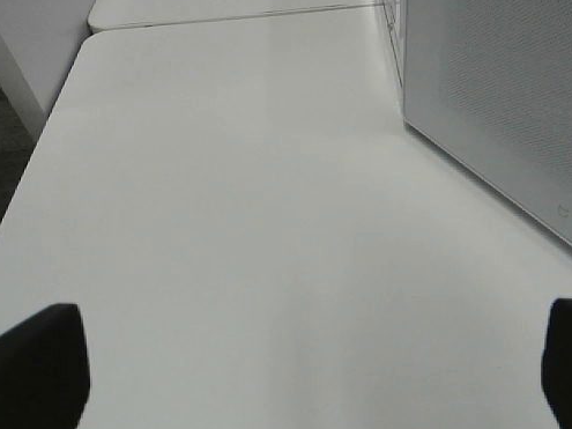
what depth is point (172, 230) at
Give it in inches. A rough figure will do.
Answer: 19 in
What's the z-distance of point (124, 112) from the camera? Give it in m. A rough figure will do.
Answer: 0.60 m
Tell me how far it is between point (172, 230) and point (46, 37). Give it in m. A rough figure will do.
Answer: 0.30 m
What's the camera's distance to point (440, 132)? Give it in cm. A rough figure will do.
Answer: 49 cm
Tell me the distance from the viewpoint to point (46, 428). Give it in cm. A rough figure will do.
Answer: 11 cm
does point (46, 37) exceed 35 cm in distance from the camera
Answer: yep
